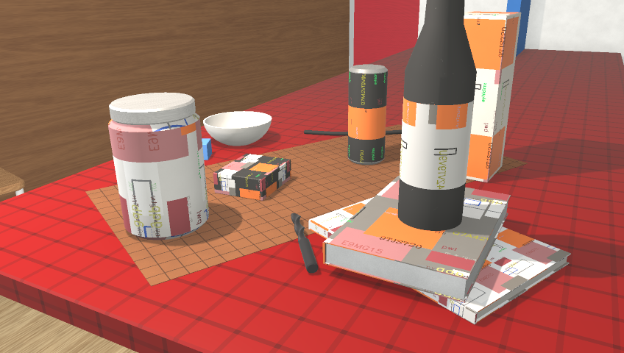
So is the book seen at x=418, y=249 further from the camera than 8 inches, would you say? (Y/N) Y
Please report the distance between the lens and the jar seen at x=159, y=164. Around 19 inches.
Hey, which is nearer the camera, the surface at x=398, y=219 or the can seen at x=367, y=113? The surface at x=398, y=219, it seems.
Estimate the distance between the camera and the surface at x=358, y=219. About 19 inches.
State how much farther from the camera the surface at x=534, y=123 is than the surface at x=528, y=184. Roughly 11 inches farther from the camera.
